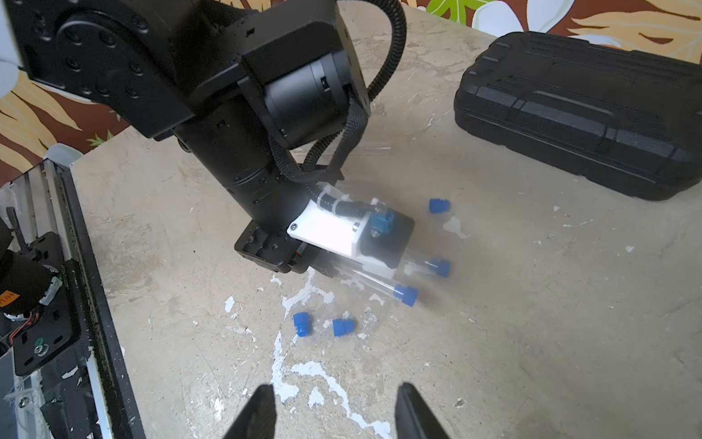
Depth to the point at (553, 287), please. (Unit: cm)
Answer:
around 30.8 cm
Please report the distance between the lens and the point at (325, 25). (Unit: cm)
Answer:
around 15.4 cm
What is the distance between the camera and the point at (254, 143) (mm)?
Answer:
around 204 mm
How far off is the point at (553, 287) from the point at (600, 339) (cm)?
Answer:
around 5.2 cm
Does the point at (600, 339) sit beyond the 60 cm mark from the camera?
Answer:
nope
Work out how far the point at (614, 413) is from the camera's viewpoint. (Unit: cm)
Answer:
around 25.0 cm
